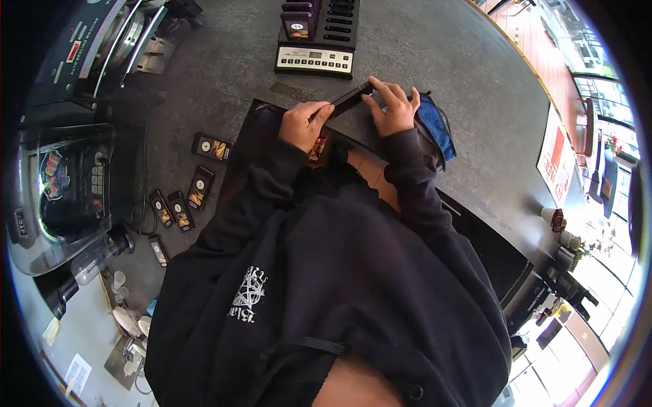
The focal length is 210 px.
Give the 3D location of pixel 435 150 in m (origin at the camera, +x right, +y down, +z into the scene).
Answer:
(0.222, -0.125, 0.368)

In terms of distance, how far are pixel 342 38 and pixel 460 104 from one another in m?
0.293

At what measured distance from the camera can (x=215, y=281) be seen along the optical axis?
0.705 feet

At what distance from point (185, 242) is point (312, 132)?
1.342 ft

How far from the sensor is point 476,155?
15.51 inches

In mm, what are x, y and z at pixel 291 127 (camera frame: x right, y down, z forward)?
(-54, -131, 303)

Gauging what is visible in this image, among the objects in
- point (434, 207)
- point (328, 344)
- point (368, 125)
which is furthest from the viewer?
point (368, 125)

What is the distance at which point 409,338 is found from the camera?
0.481ft

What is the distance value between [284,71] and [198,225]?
1.261 feet

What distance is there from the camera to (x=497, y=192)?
16.72 inches

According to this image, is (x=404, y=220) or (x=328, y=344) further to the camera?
(x=404, y=220)

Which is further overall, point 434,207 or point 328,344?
point 434,207

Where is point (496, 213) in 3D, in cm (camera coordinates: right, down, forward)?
(48.0, 0.3, 44.4)

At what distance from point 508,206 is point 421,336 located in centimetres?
55.5

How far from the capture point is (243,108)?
349 mm

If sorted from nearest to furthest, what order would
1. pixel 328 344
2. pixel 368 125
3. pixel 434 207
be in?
pixel 328 344
pixel 434 207
pixel 368 125

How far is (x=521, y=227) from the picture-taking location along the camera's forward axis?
46.9cm

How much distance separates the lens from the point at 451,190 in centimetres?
42.4

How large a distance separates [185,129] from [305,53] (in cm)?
29.1

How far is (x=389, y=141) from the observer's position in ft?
1.054

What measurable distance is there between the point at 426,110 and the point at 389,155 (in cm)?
15.1

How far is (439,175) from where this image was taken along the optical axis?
0.411 meters
